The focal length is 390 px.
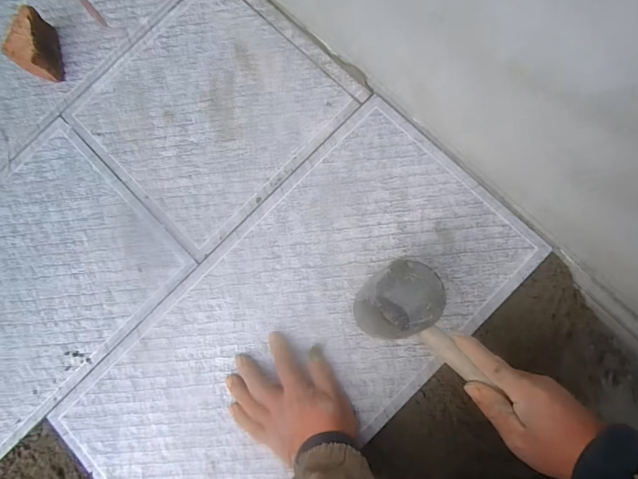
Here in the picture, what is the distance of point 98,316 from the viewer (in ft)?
1.688

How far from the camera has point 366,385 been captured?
47.6cm

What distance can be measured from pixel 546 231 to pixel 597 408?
288mm

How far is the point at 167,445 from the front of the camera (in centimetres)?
48.1

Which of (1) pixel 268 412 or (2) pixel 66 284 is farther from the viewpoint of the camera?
(2) pixel 66 284

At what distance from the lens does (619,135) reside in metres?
0.293

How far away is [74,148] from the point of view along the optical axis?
546 millimetres

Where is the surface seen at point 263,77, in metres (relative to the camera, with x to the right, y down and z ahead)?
(-0.077, -0.223, 0.540)

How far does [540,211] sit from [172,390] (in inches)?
19.46

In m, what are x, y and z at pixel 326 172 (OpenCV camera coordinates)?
(0.010, -0.088, 0.518)

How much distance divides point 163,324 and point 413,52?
439 mm

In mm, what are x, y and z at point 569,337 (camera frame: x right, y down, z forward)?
(324, 127, 512)

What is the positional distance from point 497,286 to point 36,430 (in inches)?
24.54

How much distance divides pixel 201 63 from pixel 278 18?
126 millimetres

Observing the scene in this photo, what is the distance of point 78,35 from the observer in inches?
22.31

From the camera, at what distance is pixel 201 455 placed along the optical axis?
0.479 meters

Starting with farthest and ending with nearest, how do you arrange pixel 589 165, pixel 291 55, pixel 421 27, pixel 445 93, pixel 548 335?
pixel 291 55, pixel 548 335, pixel 445 93, pixel 421 27, pixel 589 165

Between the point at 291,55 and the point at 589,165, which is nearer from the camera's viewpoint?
the point at 589,165

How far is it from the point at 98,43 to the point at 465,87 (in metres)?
0.512

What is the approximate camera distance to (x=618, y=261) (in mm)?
408

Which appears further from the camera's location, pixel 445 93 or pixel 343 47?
pixel 343 47

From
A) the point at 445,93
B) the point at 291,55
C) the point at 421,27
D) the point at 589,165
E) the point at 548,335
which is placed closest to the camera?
the point at 589,165

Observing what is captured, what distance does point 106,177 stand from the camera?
21.13 inches
